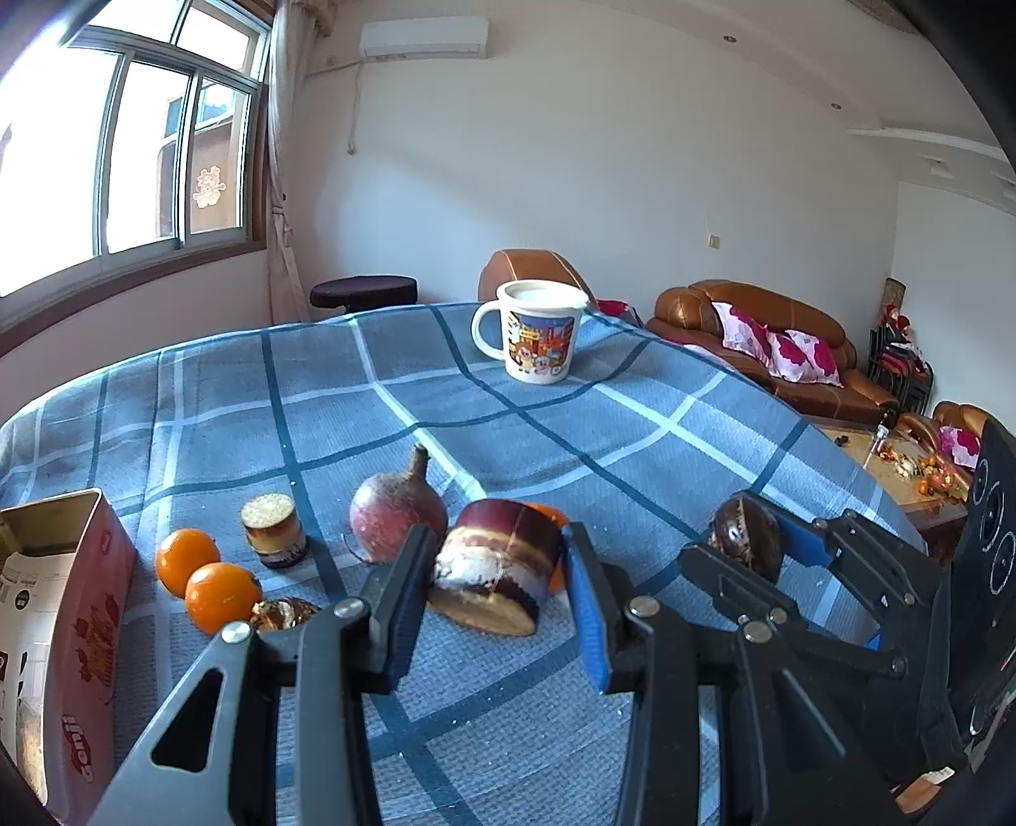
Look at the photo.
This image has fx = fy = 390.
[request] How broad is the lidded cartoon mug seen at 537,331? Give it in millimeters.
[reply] Roughly 114 millimeters.
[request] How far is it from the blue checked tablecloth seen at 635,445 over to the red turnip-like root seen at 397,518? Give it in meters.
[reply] Roughly 0.224 meters.
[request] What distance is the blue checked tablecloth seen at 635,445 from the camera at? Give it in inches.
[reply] Roughly 12.6 inches.
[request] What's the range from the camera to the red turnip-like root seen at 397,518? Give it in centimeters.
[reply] Roughly 17.4 centimeters.
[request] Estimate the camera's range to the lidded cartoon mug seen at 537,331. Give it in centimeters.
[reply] Roughly 38.0 centimeters.
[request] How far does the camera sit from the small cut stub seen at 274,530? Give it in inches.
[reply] Roughly 6.8 inches.
